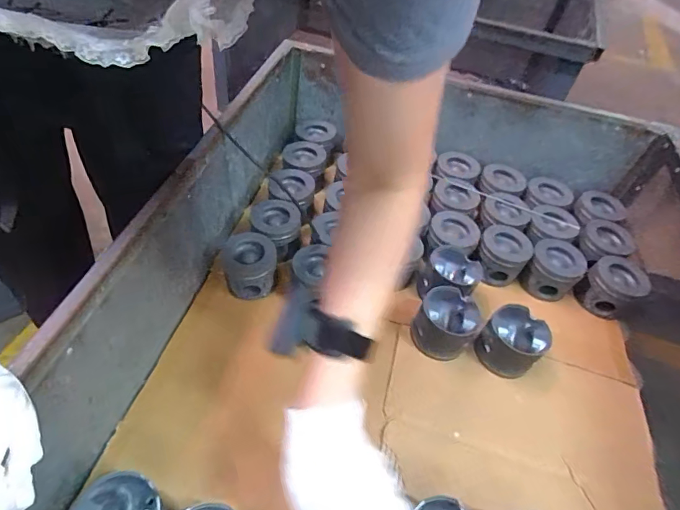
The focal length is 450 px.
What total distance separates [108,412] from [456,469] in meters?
0.466

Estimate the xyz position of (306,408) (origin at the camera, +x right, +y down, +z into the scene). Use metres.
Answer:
(-0.031, 0.139, 0.407)

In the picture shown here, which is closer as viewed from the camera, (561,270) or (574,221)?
(561,270)

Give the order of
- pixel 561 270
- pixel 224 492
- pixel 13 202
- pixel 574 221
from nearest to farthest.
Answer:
pixel 13 202 → pixel 224 492 → pixel 561 270 → pixel 574 221

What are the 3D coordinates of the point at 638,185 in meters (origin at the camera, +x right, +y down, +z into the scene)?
(0.568, -0.133, 0.904)

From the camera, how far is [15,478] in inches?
13.70

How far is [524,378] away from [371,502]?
0.397m

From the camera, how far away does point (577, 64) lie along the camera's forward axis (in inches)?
44.47

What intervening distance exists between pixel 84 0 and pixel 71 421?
417 mm

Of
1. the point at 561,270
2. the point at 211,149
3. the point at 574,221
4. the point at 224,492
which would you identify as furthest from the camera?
the point at 574,221

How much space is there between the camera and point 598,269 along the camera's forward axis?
0.828 metres

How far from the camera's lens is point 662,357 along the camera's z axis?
144.4 cm

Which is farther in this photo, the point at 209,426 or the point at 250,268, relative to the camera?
the point at 250,268

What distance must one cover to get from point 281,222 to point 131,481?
0.451 meters

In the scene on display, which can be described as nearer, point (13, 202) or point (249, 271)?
point (13, 202)

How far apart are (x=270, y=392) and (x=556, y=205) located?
658 mm

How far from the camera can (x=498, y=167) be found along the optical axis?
0.958 m

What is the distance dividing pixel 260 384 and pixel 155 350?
16.1 cm

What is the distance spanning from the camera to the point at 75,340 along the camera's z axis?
0.443 m

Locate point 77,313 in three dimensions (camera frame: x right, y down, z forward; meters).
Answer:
(-0.268, 0.060, 0.442)

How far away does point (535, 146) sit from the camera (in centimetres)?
94.6

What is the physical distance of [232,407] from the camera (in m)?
0.636

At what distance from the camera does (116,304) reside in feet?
1.673
